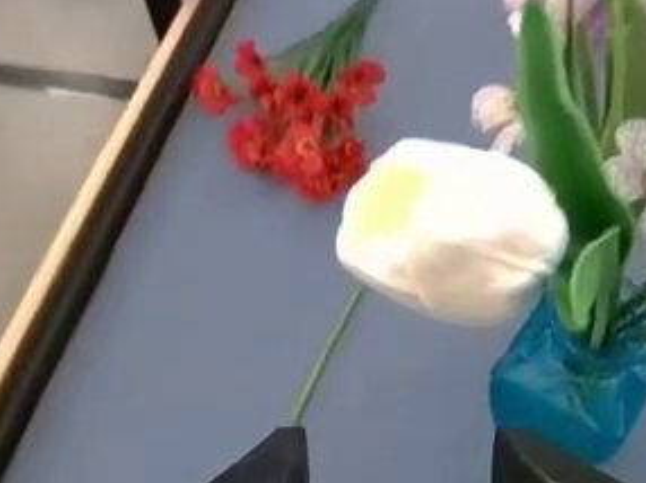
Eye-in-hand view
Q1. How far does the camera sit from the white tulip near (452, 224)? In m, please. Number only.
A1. 0.124

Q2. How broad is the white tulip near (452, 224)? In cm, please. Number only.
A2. 4.0

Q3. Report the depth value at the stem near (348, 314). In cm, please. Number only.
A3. 45.9

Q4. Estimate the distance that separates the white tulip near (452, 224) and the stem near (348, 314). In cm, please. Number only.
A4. 33.6

